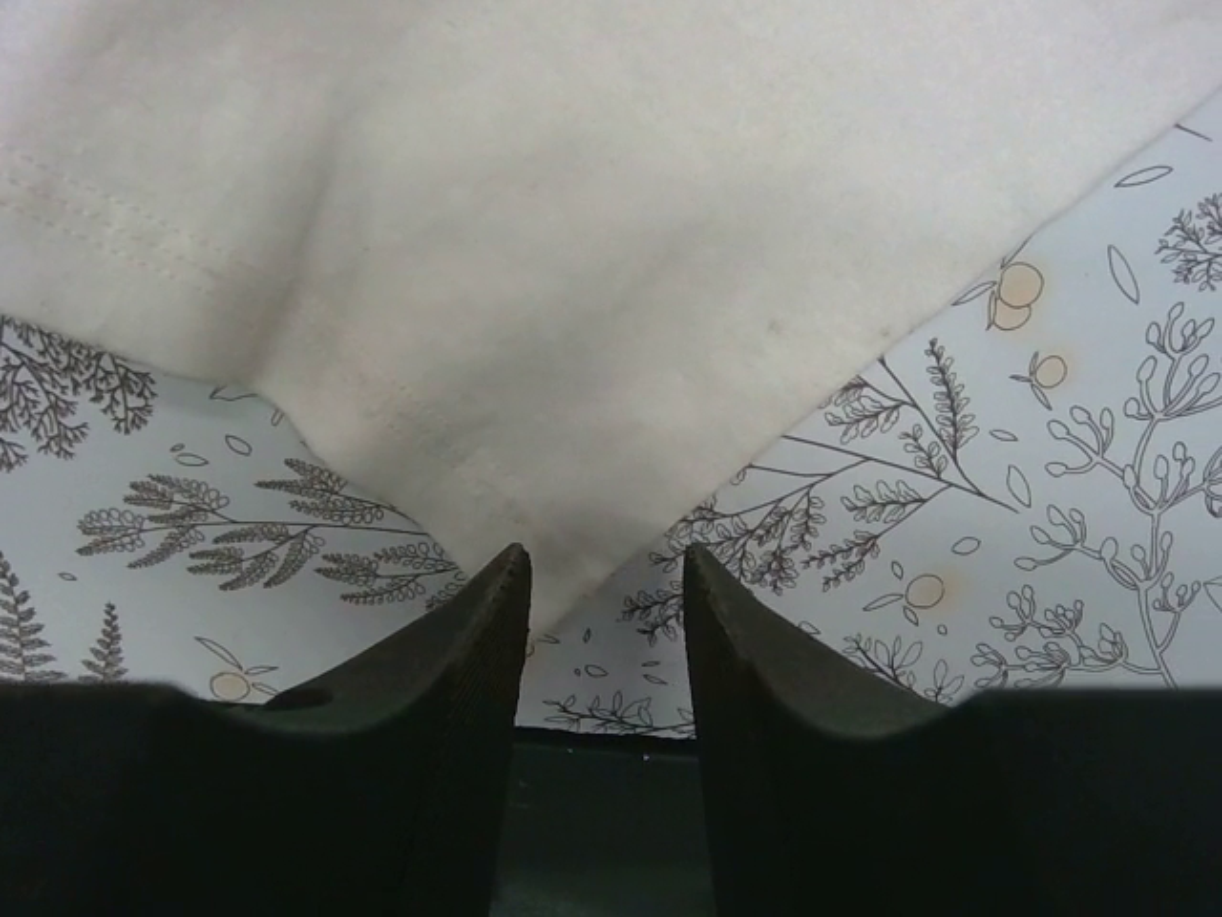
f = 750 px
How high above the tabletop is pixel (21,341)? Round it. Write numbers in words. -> zero centimetres
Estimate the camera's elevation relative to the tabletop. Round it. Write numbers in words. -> fifteen centimetres
